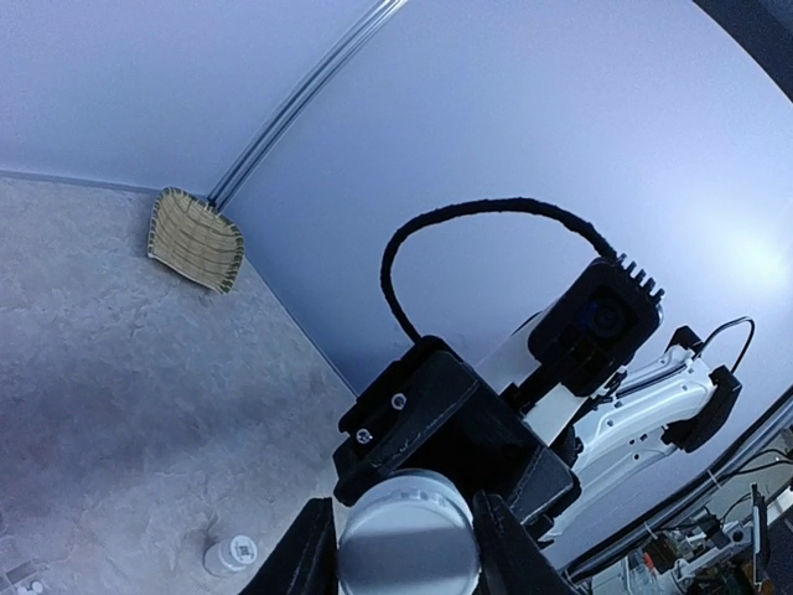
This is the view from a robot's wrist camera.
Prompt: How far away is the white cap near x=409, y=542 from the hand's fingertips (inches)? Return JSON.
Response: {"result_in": 0.6}

